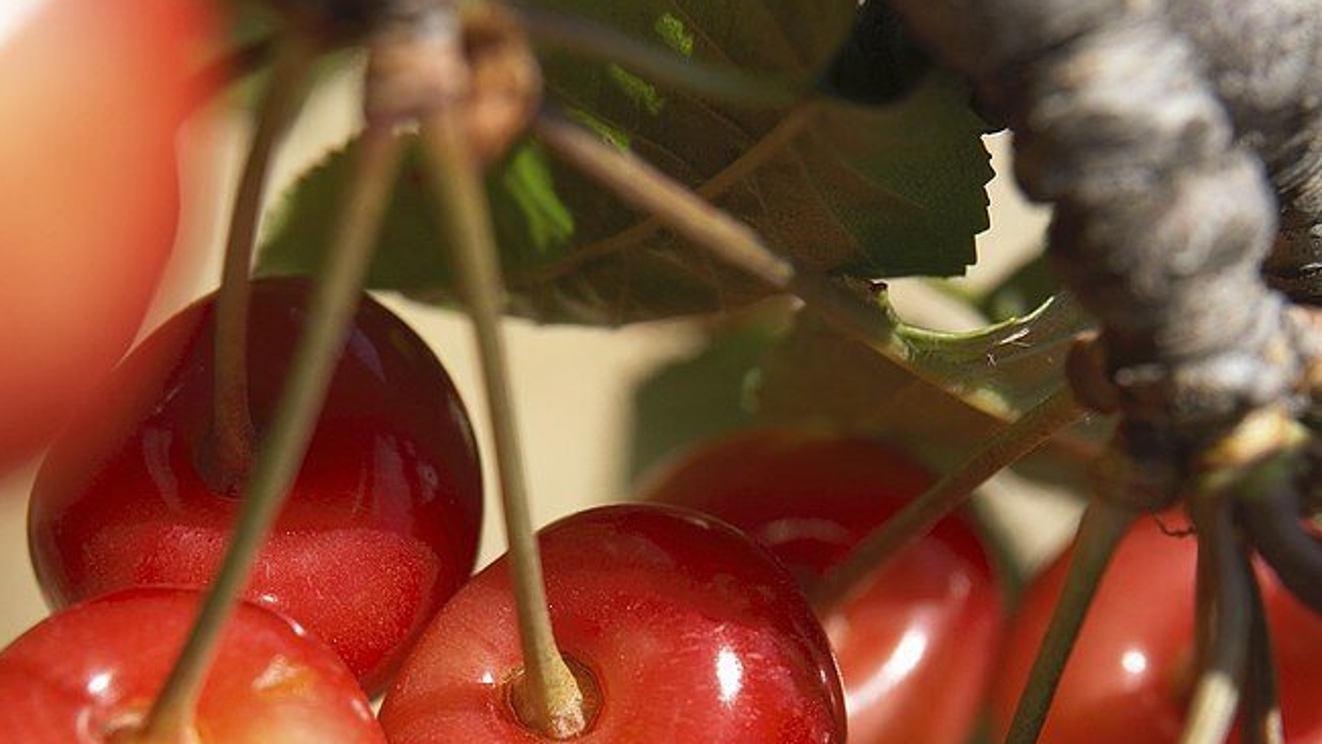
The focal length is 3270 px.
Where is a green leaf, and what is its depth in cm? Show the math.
Location: (711, 147)
Edges: (280, 215), (960, 86)
Size in pixels = √((960 - 280)² + (215 - 86)²) = 692 px
True size ≈ 3.5 cm
Depth = focal length · true size / size in pixels = 3270 · 3.5 / 692 = 16.5 cm
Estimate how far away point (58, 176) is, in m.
0.12
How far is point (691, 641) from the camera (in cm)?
15.9
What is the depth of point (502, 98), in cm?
13.5
